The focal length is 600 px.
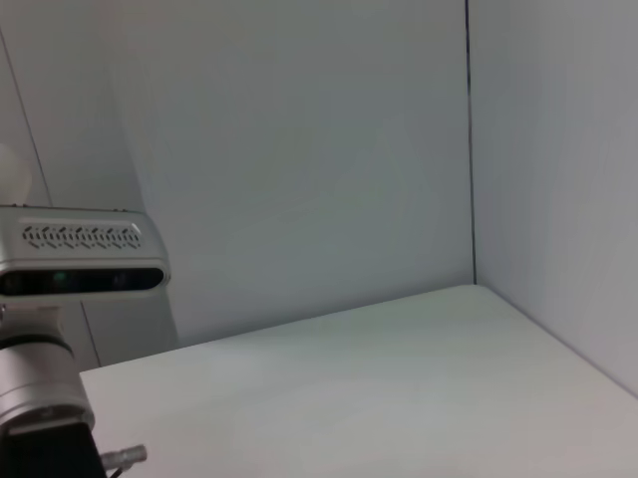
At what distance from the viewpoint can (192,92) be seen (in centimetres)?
63.4

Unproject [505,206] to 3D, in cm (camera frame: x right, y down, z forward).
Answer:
(20.1, -3.8, 67.7)

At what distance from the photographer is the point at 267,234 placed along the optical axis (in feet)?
2.309

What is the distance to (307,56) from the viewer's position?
0.647 m

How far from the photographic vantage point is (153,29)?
23.86 inches

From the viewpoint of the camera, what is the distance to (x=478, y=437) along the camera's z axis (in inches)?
19.57

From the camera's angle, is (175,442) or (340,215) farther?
(340,215)

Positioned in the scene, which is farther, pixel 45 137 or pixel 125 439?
pixel 45 137

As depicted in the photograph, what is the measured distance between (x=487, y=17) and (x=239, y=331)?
0.451m

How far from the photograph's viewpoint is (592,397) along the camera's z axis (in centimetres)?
52.7

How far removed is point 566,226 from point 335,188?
256 millimetres

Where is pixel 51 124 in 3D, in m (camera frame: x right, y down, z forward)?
(-0.331, -0.140, 0.735)

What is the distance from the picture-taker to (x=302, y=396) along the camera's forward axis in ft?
1.910

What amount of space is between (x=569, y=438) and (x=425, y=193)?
0.339m

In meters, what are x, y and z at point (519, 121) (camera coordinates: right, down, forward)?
(0.196, -0.120, 0.614)

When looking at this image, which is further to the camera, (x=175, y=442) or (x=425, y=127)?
(x=425, y=127)

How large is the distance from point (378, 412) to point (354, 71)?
0.362 metres

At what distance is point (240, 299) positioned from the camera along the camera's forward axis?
0.722 metres

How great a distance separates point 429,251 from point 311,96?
0.808 ft

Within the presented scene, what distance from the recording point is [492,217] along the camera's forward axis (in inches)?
28.17

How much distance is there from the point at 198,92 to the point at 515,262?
39.5cm
